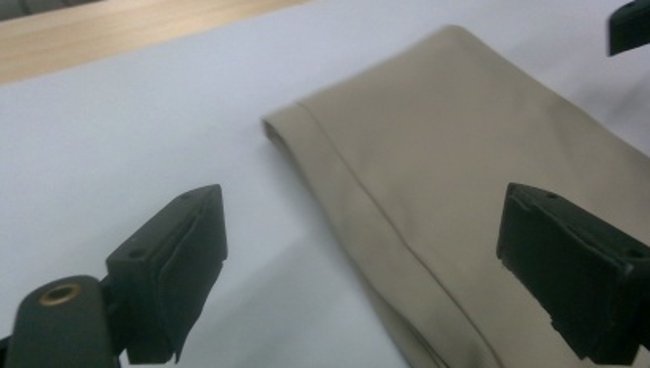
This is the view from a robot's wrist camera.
pixel 595,156 z distance from camera:
191 millimetres.
pixel 477,232 z distance from camera:
153 millimetres.
pixel 481,175 z distance from camera:
172 millimetres.
pixel 568,221 z distance from camera:
71 millimetres.
pixel 300,303 z distance from camera:
133 millimetres.
pixel 121,267 z distance from camera:
64 millimetres.
